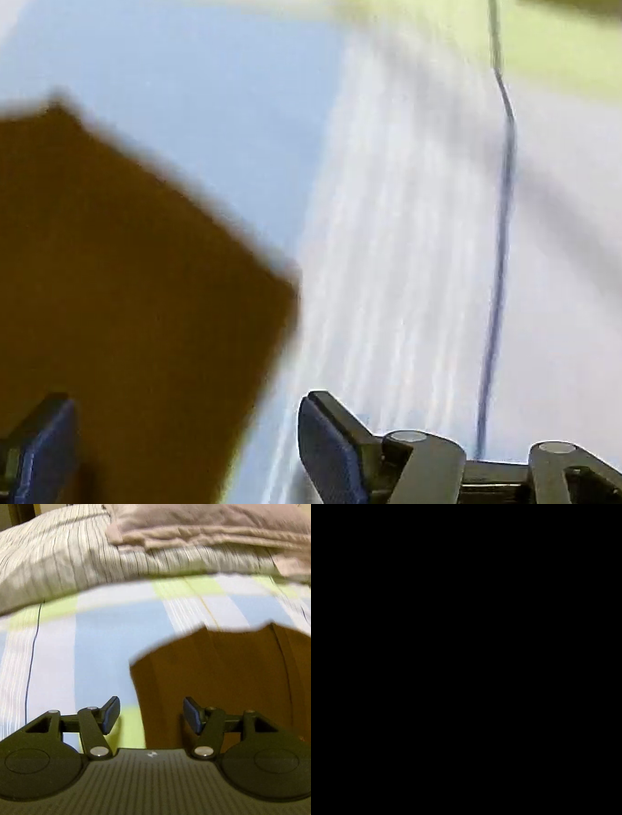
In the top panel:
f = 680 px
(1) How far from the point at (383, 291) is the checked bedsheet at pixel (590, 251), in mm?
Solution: 87 millimetres.
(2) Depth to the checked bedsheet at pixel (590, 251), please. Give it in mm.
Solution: 247 millimetres.
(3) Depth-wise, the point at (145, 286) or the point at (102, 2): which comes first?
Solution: The point at (145, 286).
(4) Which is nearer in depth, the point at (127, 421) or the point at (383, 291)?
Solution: The point at (127, 421).
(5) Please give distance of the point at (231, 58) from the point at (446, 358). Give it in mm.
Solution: 151 millimetres.
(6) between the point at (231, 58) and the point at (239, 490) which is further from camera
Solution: The point at (231, 58).
